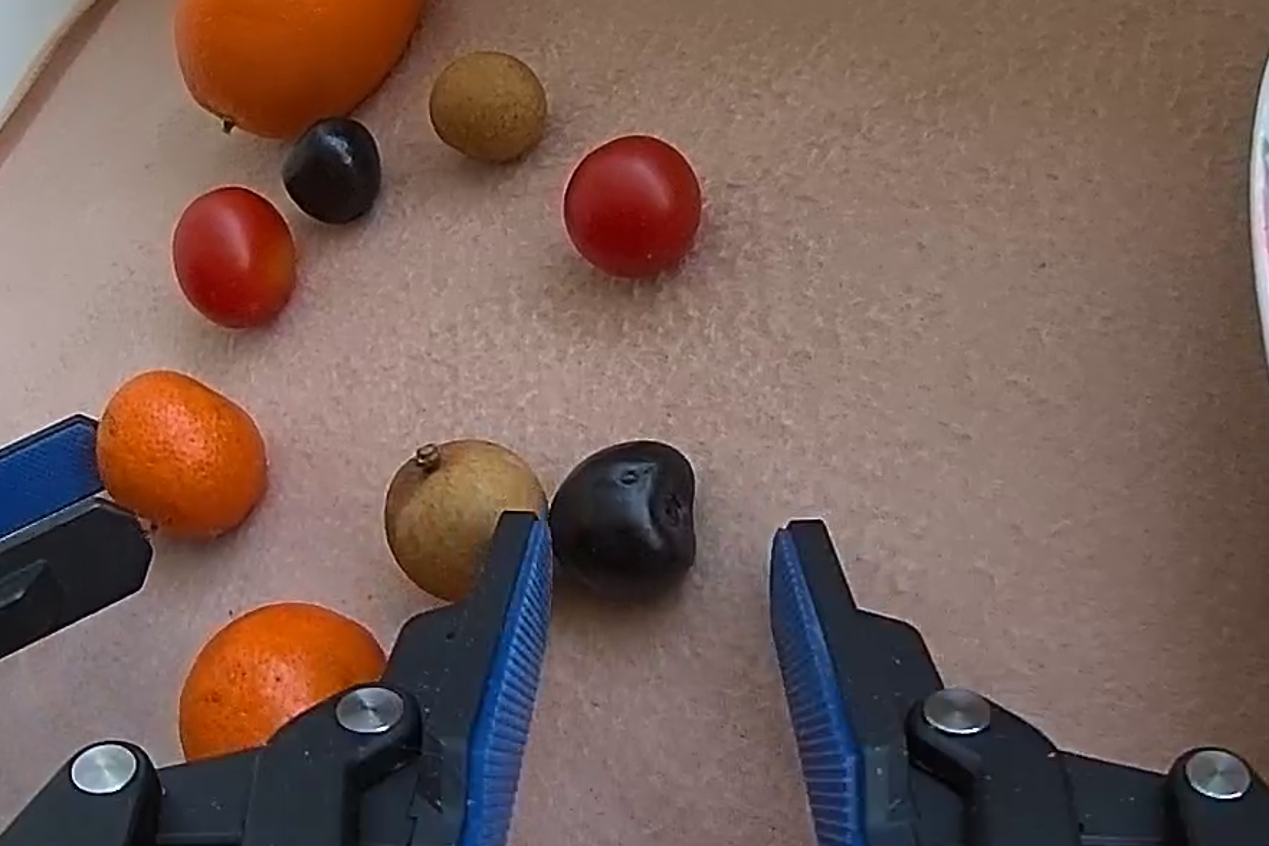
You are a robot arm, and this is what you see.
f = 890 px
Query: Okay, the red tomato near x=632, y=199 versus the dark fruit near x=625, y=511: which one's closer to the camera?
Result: The dark fruit
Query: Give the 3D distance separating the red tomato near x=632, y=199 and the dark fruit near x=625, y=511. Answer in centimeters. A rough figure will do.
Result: 6cm
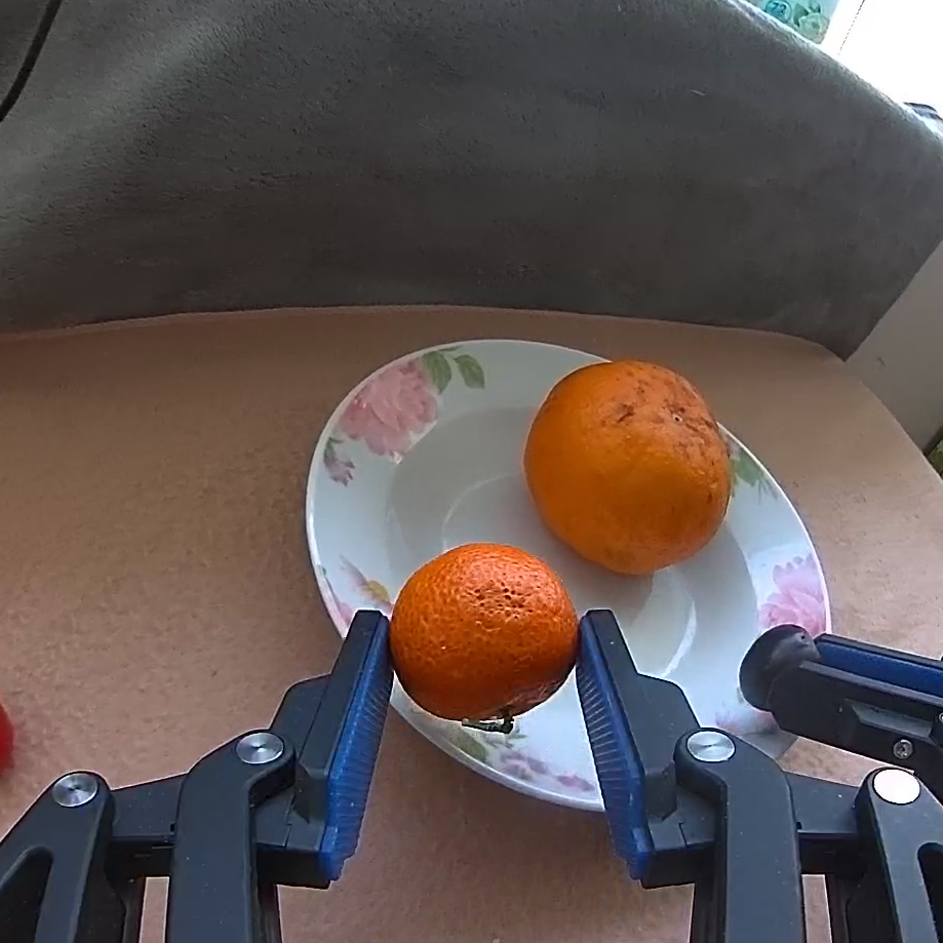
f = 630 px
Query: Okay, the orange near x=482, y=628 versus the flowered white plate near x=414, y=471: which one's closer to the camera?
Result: The orange
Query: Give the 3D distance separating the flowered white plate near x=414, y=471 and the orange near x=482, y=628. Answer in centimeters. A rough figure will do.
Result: 11cm
